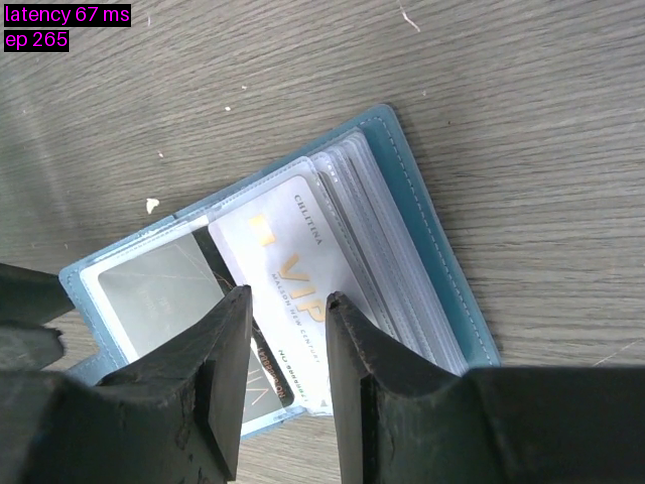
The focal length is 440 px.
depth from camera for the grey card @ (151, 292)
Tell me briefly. About 175 millimetres from the camera.
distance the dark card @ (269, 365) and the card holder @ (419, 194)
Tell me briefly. That's roughly 89 millimetres.
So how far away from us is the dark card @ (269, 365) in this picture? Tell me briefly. Maybe 175 millimetres.
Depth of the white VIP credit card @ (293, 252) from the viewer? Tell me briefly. I'd estimate 154 millimetres.
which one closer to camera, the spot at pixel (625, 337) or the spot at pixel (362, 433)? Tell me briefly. The spot at pixel (362, 433) is in front.
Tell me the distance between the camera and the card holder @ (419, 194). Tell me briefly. It's 151 millimetres away.
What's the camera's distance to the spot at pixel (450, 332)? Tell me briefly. I'd say 154 millimetres.
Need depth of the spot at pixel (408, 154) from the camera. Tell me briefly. Around 150 millimetres.
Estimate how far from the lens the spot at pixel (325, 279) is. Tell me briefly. Somewhere near 152 millimetres.
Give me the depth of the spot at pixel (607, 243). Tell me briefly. Close to 137 millimetres.
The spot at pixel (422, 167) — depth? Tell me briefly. The camera is 152 millimetres from the spot at pixel (422, 167).
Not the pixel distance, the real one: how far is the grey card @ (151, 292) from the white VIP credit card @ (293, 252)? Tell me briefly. Roughly 66 millimetres.
